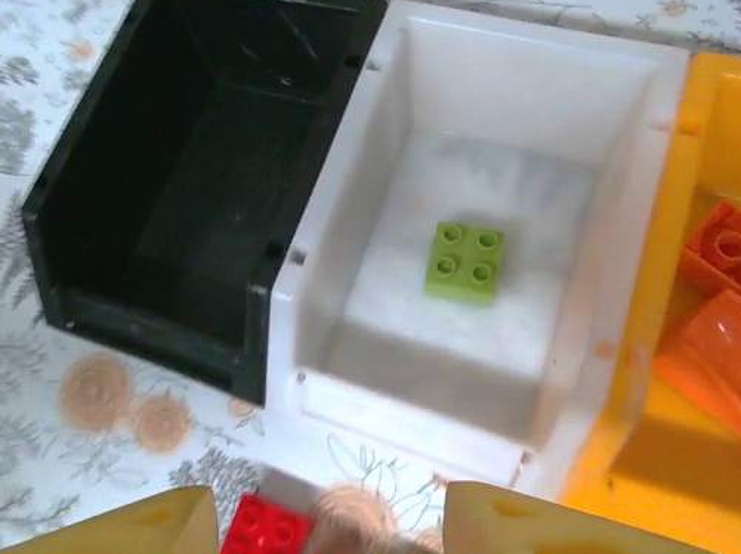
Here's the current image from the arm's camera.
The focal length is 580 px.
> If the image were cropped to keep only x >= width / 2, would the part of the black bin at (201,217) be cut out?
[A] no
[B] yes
B
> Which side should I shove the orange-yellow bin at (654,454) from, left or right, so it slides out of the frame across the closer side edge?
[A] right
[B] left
B
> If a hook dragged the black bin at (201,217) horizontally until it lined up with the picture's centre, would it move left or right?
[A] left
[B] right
B
